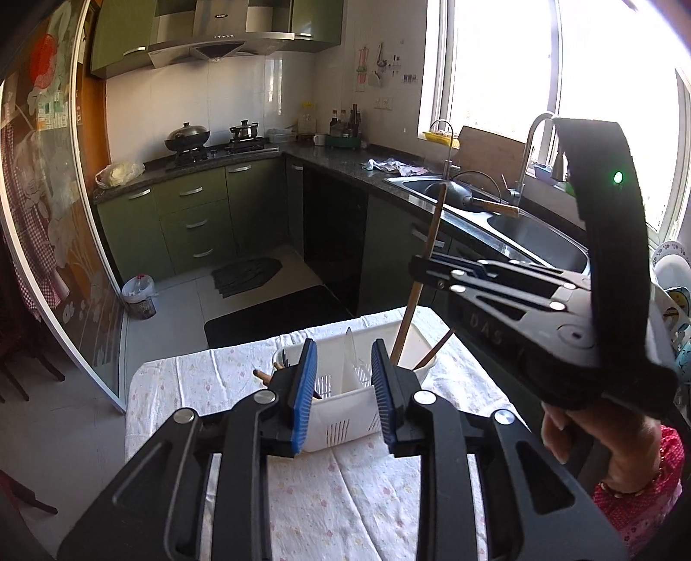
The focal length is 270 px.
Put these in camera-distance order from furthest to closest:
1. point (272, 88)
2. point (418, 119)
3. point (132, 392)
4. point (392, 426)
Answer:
1. point (272, 88)
2. point (418, 119)
3. point (132, 392)
4. point (392, 426)

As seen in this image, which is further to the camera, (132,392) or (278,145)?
(278,145)

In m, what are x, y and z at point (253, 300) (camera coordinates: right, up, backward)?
(-0.546, -0.108, -1.552)

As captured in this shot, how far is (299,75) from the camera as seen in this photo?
168.8 centimetres

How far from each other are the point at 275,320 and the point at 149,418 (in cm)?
114.8

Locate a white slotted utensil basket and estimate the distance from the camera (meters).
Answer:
(345,414), 0.228 meters

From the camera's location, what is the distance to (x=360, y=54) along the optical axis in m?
1.33

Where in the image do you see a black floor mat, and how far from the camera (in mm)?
[268,314], 1459 mm

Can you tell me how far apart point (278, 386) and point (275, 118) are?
7.483 feet

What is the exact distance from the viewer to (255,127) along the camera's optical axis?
1.57 m

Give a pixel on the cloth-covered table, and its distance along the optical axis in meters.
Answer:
(345, 487), 0.249 meters

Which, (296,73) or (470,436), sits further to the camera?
(296,73)

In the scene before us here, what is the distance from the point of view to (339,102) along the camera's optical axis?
1664 mm

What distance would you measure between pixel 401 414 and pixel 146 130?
2.22 metres

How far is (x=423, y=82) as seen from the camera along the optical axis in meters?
1.10

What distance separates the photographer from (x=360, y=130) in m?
1.66

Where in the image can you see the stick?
(434,225)

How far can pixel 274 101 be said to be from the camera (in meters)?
1.73

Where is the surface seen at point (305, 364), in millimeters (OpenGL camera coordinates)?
(-15, -33, -102)

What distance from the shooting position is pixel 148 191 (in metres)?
1.17

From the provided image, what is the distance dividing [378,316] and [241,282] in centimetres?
140.1
